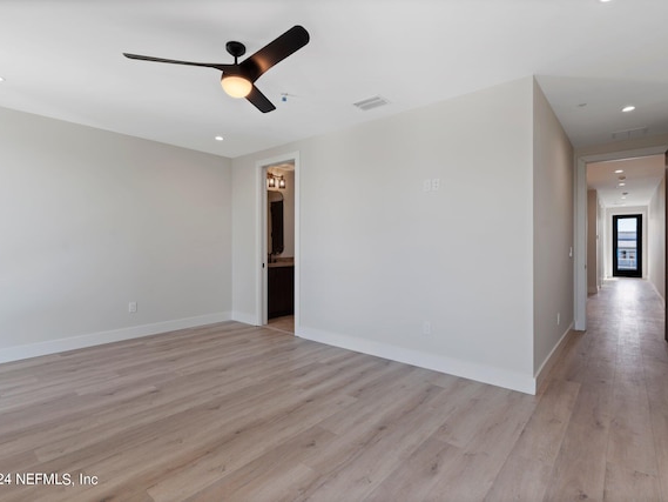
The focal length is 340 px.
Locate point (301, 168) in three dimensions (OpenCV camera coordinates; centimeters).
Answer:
(-43, -108, 452)

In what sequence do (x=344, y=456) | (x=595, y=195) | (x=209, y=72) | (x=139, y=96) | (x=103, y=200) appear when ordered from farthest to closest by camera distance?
(x=595, y=195)
(x=103, y=200)
(x=139, y=96)
(x=209, y=72)
(x=344, y=456)

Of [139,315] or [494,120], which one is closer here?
[494,120]

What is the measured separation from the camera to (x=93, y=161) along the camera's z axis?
4192mm

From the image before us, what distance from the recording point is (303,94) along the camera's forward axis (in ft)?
10.4

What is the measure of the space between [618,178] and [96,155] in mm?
9311

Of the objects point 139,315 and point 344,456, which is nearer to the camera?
point 344,456

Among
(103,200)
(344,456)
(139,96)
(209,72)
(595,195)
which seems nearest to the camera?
(344,456)

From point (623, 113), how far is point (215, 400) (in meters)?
4.74

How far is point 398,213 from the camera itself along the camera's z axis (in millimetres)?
3553

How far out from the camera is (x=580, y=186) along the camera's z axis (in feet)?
15.8

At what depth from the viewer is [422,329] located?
3359 millimetres

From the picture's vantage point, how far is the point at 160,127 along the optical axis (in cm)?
415

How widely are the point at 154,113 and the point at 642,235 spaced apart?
1599cm

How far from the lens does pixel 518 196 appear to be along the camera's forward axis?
2794mm

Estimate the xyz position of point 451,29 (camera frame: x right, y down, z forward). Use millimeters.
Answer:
(755, -1413, 2171)

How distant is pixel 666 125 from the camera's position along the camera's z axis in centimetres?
378

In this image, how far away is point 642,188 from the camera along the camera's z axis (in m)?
8.47

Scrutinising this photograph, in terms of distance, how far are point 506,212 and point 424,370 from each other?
1635mm

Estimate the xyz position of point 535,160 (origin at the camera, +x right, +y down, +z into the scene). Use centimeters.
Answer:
(169, -76, 281)

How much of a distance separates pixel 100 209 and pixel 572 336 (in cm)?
619

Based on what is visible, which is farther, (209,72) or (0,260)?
(0,260)

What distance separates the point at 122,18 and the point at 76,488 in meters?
2.62
